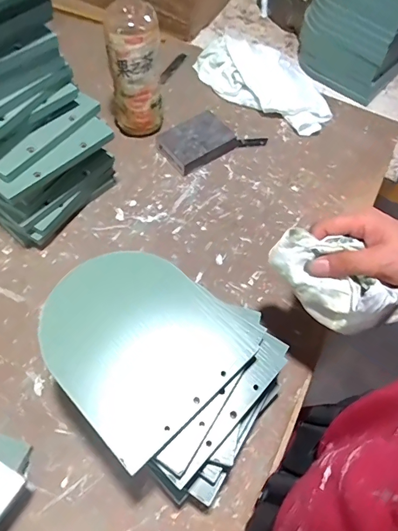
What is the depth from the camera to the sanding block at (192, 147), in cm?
59.1
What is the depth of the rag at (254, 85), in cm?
66.2
